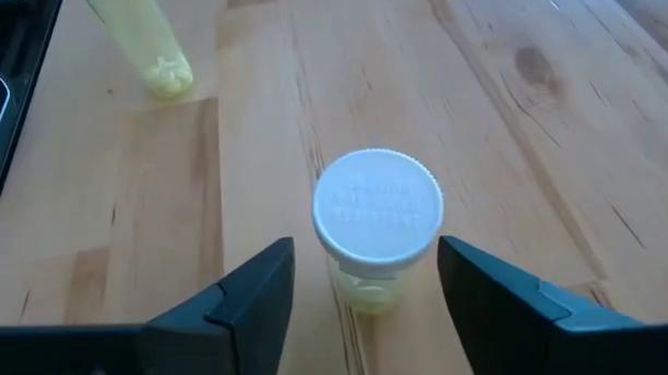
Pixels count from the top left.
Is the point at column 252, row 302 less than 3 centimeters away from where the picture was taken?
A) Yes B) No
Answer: B) No
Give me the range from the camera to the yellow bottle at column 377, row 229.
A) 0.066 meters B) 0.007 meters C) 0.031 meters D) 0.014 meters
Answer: A) 0.066 meters
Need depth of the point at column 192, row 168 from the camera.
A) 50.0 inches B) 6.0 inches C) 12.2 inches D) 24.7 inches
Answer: B) 6.0 inches
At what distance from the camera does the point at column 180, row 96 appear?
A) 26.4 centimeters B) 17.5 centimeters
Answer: B) 17.5 centimeters
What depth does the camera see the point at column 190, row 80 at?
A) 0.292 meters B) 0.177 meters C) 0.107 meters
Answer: B) 0.177 meters
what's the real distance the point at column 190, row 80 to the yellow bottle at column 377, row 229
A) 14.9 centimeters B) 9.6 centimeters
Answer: A) 14.9 centimeters
